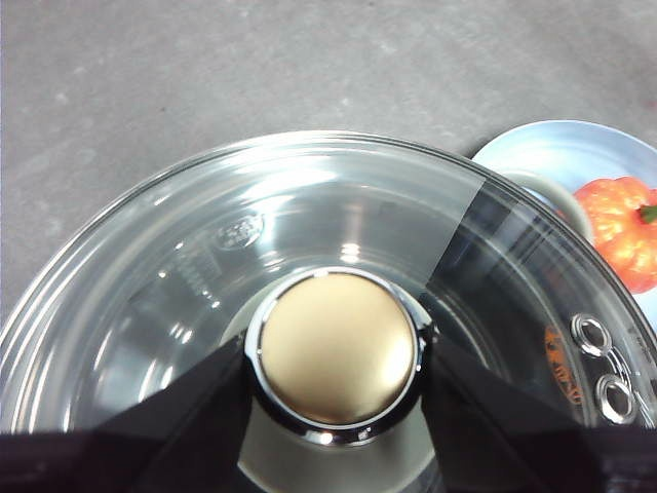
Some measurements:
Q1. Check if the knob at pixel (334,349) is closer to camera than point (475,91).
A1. yes

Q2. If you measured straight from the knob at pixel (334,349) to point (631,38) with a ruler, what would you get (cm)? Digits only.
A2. 50.9

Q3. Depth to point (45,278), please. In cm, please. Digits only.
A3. 17.6

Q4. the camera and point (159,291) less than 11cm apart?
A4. no

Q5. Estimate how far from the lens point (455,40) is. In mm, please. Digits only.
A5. 450

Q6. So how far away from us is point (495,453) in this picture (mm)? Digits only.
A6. 80

